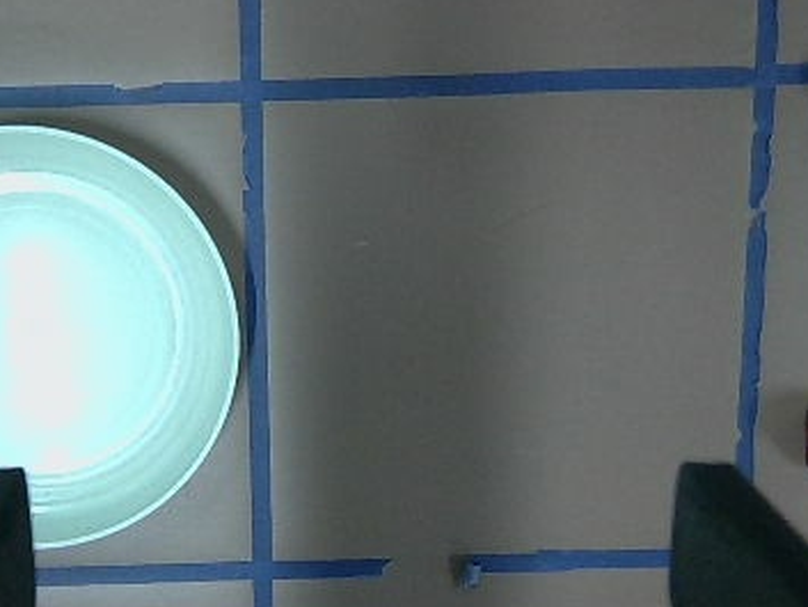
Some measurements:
### Project the fingertip-to-plate at (x=21, y=303) vector onto the approach axis: how long is it (inches)?
13.1 in

### In order to align with the plate at (x=21, y=303), should the arm translate left or right?
left

